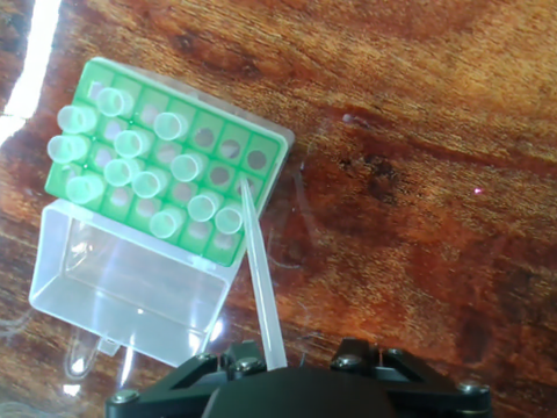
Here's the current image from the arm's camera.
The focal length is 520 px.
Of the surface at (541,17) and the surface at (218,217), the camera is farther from the surface at (541,17).
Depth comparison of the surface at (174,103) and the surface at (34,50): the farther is the surface at (34,50).
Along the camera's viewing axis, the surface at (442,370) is 0.462 m out.
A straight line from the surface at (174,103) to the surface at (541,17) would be 0.294 m long.
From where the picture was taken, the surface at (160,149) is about 0.308 m away.
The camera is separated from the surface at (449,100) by 0.418 m.
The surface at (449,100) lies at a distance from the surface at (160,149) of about 0.240 m.
